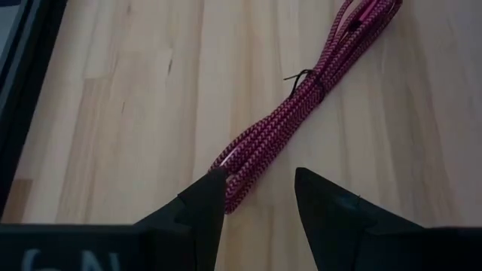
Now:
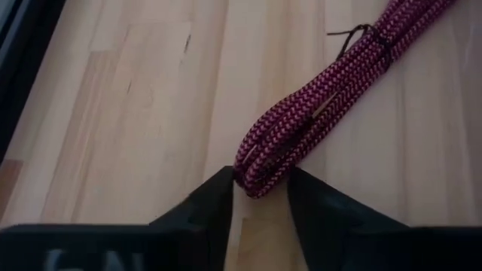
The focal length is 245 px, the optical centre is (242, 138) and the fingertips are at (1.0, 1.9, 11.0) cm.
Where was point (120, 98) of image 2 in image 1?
[115, 117]
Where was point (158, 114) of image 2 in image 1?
[150, 128]
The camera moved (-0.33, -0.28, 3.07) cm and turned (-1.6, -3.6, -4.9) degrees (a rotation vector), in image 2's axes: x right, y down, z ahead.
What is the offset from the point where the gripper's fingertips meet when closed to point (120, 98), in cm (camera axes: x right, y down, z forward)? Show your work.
Match in image 1: (115, 117)
Lens distortion: small
Without the rotation = (115, 117) rotated by (1.6, 3.6, 4.9) degrees = (136, 101)
Shift in x = 136 - 120 = 16 px
Pixels from centre = 136 - 242 = -106 px
Depth = (focal length * move right - pixels from centre * move ahead) / shift = (245 * (-0.33) - (-106) * 3.07) / 16 = (-80.85 - (-325.42)) / 16 = 244.57 / 16 = 15.3 cm
Right of the camera = (x - centre x) * depth / focal length = (120 - 242) * 15.3 / 245 = -7.6 cm
Down from the camera = (y - centre y) * depth / focal length = (98 - 138) * 15.3 / 245 = -2.5 cm
From the fingertips = (right, down, depth) - fingertips = (-7.6, -2.5, 15.3) - (1.0, 1.9, 11.0) = (-8.6, -4.4, 4.3) cm
Between the fingers? no
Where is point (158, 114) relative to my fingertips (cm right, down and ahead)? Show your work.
Match in image 1: (150, 128)
Lens distortion: small
Without the rotation = (150, 128) rotated by (1.6, 3.6, 4.9) degrees = (168, 114)
Shift in x = 168 - 158 = 10 px
Pixels from centre = 168 - 242 = -74 px
Depth = (focal length * move right - pixels from centre * move ahead) / shift = (245 * (-0.33) - (-74) * 3.07) / 10 = (-80.85 - (-227.18)) / 10 = 146.33 / 10 = 14.6 cm
Right of the camera = (x - centre x) * depth / focal length = (158 - 242) * 14.6 / 245 = -5.0 cm
Down from the camera = (y - centre y) * depth / focal length = (114 - 138) * 14.6 / 245 = -1.4 cm
From the fingertips = (right, down, depth) - fingertips = (-5.0, -1.4, 14.6) - (1.0, 1.9, 11.0) = (-6.0, -3.3, 3.6) cm
Between the fingers? no
